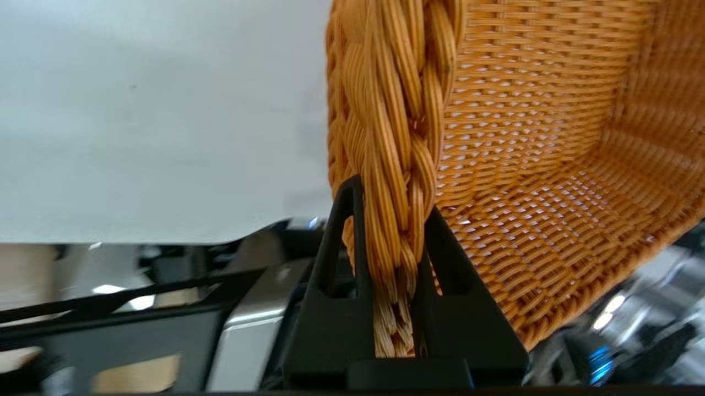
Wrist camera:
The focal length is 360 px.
1. Find how much deeper the spot at pixel (140, 292) is than the spot at pixel (308, 29) in this image.
[1] 68mm [2] 29mm [3] 44mm
[3]
2. Estimate how far from the lens the spot at pixel (41, 247) is.
[1] 299mm [2] 212mm
[2]
3. I need the actual distance from the spot at pixel (67, 272) to the spot at pixel (41, 247), not the on-screen one.
[1] 44mm [2] 137mm [3] 78mm [4] 25mm
[4]
4. What's the range from the camera to the spot at pixel (144, 290)?
[1] 59mm [2] 126mm [3] 270mm
[3]
